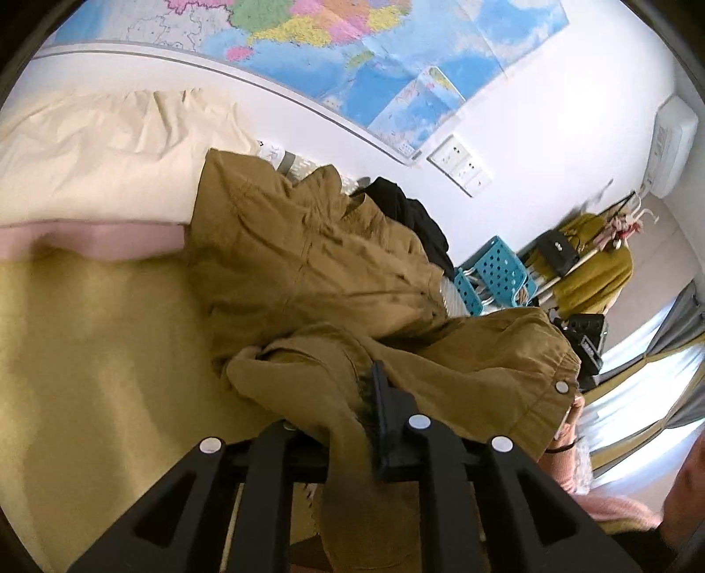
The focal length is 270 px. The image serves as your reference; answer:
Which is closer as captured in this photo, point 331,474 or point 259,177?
point 331,474

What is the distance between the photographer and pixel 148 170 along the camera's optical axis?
0.566ft

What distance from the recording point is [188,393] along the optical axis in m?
0.195

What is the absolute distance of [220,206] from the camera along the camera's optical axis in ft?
0.738

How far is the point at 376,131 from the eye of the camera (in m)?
0.446

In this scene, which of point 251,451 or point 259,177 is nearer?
point 251,451

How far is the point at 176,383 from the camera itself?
0.193 meters

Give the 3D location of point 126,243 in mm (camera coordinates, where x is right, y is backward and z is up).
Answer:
(-211, -188, 57)

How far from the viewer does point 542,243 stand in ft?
3.334

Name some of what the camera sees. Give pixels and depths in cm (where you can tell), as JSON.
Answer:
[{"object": "clothes rack", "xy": [582, 261]}, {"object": "yellow-green sheet", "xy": [102, 344]}, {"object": "blue chair", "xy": [498, 269], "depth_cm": 91.3}, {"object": "large mustard-brown jacket", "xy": [309, 265]}, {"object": "cream blanket", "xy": [102, 146]}]

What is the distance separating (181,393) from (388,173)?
0.568m

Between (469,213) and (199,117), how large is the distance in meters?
0.770

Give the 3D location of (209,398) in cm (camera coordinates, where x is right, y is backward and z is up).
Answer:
(-12.3, -20.6, -8.2)

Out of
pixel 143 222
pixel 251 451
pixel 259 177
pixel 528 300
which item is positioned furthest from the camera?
pixel 528 300

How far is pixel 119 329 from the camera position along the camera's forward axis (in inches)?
6.94

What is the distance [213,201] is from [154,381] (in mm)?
173

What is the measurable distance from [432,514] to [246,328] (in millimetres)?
206

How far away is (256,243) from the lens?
0.234 meters
